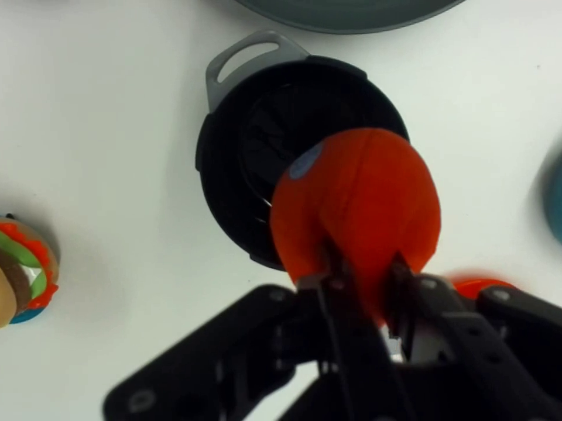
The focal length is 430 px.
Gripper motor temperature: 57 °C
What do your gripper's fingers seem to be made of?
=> They seem to be made of hard black plastic or coated metal.
is the spot at (357, 193) further away than 0.2 metres from cam
Return a boolean.
=> false
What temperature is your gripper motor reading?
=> 57 °C
The surface at (492, 274) and the surface at (8, 47): which one is nearer to the camera? Use a full sentence.
=> Comparing the surface at (492, 274) with the surface at (8, 47), the nearer to the camera is the surface at (8, 47).
What is the distance between the surface at (178, 370) and the surface at (195, 240), measured point to point? Use a full sentence.
=> The actual distance between the surface at (178, 370) and the surface at (195, 240) is close to 0.250 metres.
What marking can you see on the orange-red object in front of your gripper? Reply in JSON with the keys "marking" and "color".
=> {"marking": "oval patch", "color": "blue-grey"}
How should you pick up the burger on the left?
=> Grip it gently around its sides so that its layers stay together.
